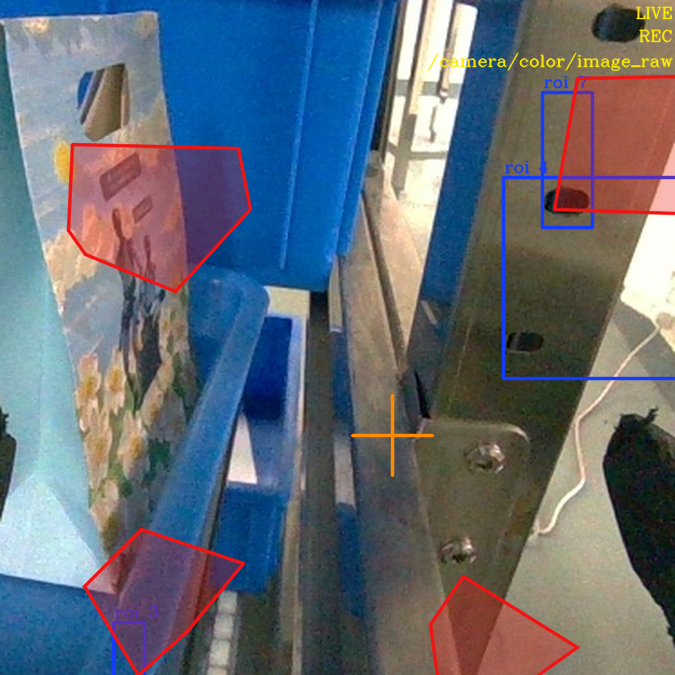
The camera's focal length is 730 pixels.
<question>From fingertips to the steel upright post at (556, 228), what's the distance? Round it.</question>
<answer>Around 14 cm</answer>
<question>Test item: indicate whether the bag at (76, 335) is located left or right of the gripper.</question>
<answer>Left</answer>
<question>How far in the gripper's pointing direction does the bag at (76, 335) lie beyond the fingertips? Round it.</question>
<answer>Around 7 cm</answer>
